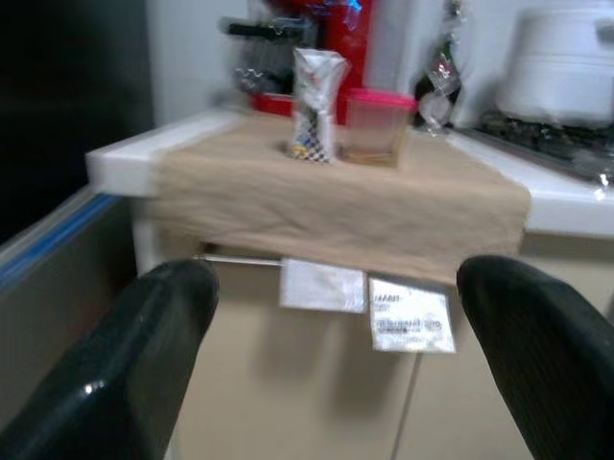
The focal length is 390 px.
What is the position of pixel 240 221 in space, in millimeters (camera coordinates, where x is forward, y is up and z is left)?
(338, 8, 61)

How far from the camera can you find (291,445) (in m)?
0.49

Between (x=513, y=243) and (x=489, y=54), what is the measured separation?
0.64m

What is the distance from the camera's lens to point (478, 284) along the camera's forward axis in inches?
3.66

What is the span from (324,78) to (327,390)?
1.108 feet

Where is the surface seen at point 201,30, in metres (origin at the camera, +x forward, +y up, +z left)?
(0.810, 0.423, 0.230)

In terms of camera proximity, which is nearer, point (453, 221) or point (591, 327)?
point (591, 327)

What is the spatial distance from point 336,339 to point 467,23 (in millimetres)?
685

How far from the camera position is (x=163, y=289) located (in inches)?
2.91

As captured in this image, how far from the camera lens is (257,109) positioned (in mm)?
680

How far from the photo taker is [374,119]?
0.36 metres

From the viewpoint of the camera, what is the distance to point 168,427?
0.242ft

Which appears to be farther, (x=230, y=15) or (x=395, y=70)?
(x=230, y=15)

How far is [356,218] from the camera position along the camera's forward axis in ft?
1.10

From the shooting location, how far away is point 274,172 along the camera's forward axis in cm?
33.1

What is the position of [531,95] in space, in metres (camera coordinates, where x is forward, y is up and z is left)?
(0.644, 0.227, -0.370)

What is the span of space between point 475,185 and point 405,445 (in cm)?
34.7

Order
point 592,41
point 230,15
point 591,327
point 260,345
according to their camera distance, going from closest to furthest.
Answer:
point 591,327 → point 260,345 → point 592,41 → point 230,15

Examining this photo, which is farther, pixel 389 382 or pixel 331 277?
pixel 389 382

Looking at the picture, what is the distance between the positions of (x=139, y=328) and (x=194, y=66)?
890 millimetres

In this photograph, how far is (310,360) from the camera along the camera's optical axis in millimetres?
429

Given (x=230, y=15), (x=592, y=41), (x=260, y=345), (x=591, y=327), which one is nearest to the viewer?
(x=591, y=327)

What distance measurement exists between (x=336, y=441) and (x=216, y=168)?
372 millimetres
